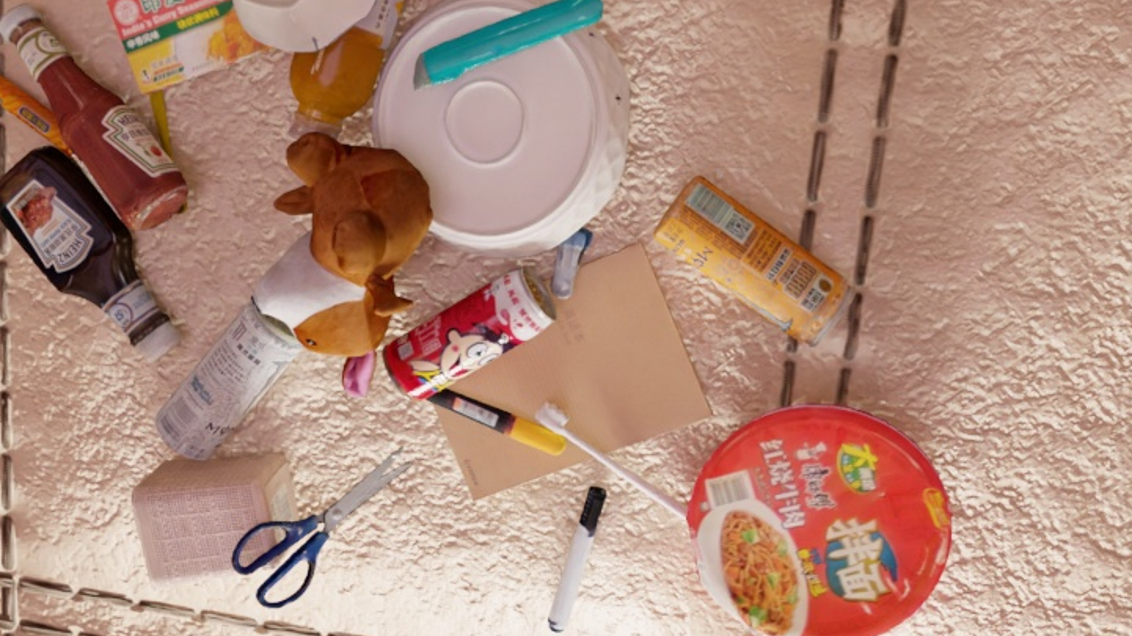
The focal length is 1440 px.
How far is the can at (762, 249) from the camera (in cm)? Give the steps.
Edge pixels: (670, 204), (833, 320)
Real span ~ 14.8 cm
Span in pixels = sqrt((833 - 670)**2 + (320 - 204)**2) = 200 px
Depth = focal length * real span / span in pixels = 1440 * 14.8 / 200 = 106.6 cm
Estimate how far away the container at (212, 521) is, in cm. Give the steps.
Edge pixels: (134, 515), (295, 515)
Real span ~ 13.4 cm
Span in pixels = 295 - 134 = 161 px
Depth = focal length * real span / span in pixels = 1440 * 13.4 / 161 = 119.9 cm
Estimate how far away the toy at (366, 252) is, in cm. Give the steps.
Edge pixels: (403, 156), (348, 393)
Real span ~ 18.3 cm
Span in pixels = sqrt((403 - 348)**2 + (393 - 156)**2) = 243 px
Depth = focal length * real span / span in pixels = 1440 * 18.3 / 243 = 108.4 cm
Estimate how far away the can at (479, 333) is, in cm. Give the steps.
Edge pixels: (392, 378), (547, 289)
Real span ~ 13.9 cm
Span in pixels = sqrt((547 - 392)**2 + (378 - 289)**2) = 179 px
Depth = focal length * real span / span in pixels = 1440 * 13.9 / 179 = 111.8 cm
